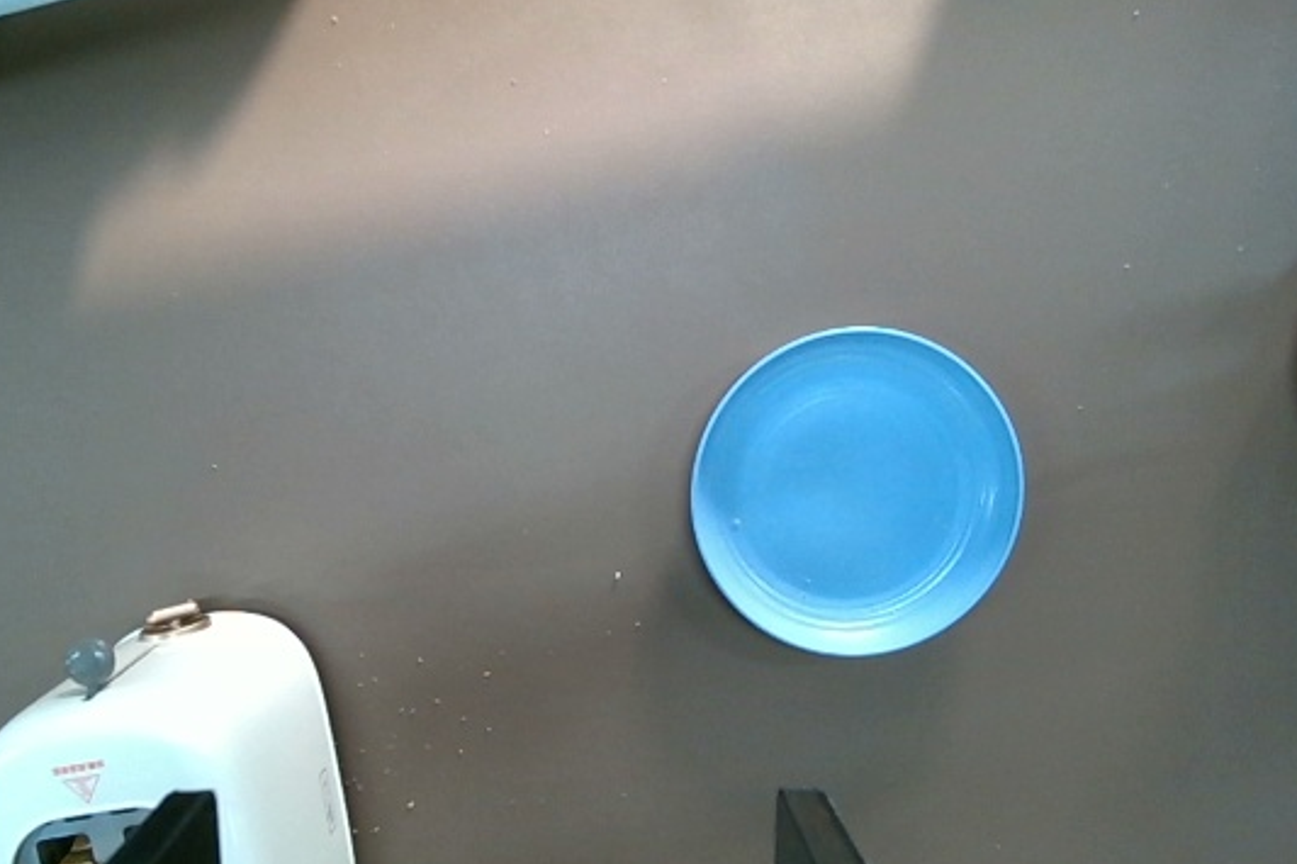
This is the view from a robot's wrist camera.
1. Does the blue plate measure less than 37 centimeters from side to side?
Yes
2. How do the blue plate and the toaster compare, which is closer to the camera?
The toaster
